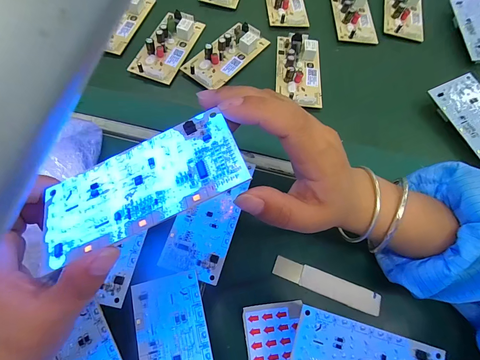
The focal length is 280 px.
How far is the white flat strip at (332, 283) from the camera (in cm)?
24.9
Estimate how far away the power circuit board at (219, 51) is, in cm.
34.5
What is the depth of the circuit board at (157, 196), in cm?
14.9
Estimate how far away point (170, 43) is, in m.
0.338
